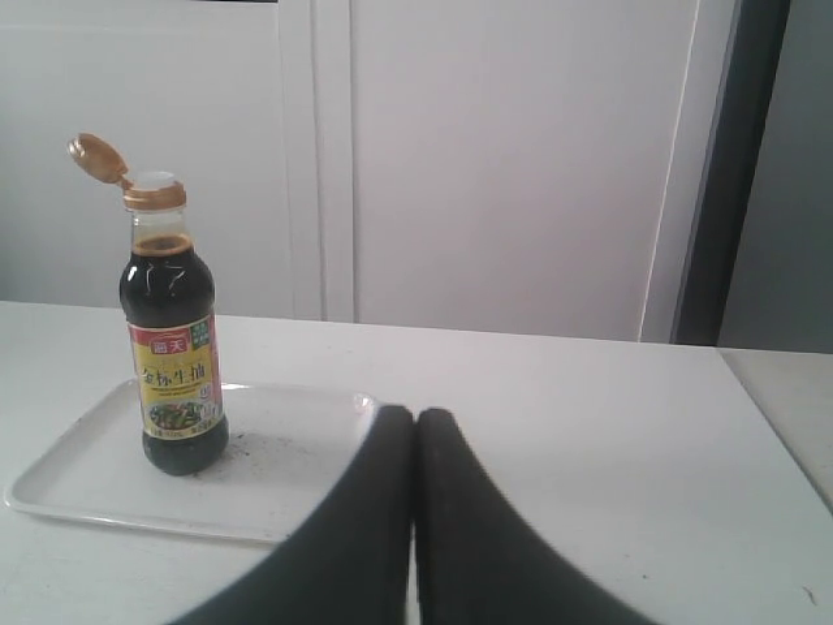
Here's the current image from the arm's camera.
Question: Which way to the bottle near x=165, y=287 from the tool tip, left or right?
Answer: Left.

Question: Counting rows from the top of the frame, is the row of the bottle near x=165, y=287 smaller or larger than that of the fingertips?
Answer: Smaller.

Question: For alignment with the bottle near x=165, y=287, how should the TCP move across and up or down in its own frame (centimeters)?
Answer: Left by 17.4 cm, down by 9.1 cm.

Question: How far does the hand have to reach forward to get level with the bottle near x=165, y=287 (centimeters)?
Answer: ~33.4 cm.

